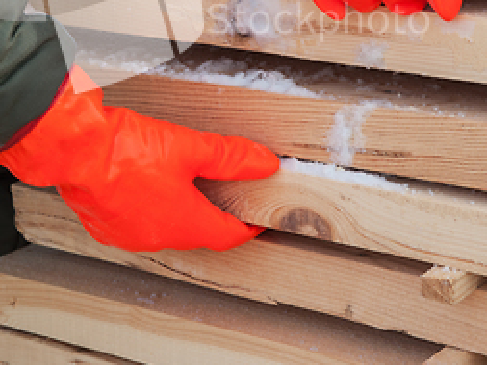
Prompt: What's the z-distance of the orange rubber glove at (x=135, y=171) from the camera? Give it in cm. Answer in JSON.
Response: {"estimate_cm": 119}

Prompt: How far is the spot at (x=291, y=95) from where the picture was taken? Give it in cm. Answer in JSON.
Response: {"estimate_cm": 120}

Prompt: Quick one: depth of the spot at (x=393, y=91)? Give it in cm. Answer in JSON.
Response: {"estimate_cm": 120}

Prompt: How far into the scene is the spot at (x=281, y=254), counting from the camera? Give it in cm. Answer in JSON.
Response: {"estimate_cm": 124}

